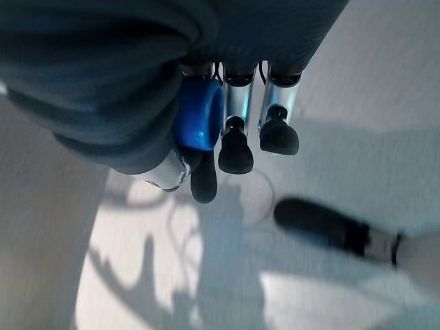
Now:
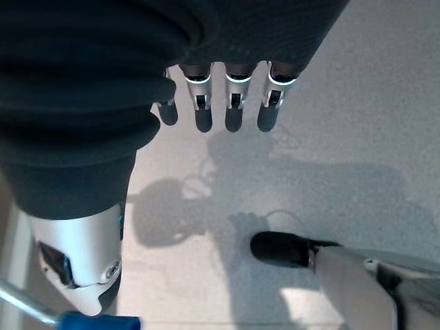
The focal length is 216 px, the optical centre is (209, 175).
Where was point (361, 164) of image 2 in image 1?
[437, 145]
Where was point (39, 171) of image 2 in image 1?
on the gripper
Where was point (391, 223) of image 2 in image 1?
out of view
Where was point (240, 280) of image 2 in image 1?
[249, 251]
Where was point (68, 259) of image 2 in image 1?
moved
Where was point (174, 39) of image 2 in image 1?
on the gripper
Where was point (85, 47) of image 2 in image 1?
on the gripper
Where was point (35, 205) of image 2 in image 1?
on the gripper
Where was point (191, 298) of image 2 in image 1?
[183, 258]
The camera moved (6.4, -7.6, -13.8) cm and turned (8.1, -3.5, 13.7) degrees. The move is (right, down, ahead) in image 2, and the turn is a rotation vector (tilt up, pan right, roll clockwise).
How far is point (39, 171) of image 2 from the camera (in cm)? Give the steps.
Same point in image 1: it moves with the camera, so can't triangulate
Depth by eye ≈ 7.5 cm
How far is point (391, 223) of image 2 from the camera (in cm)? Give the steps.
Same point in image 1: out of view, so can't triangulate
Depth by eye ≈ 49.7 cm
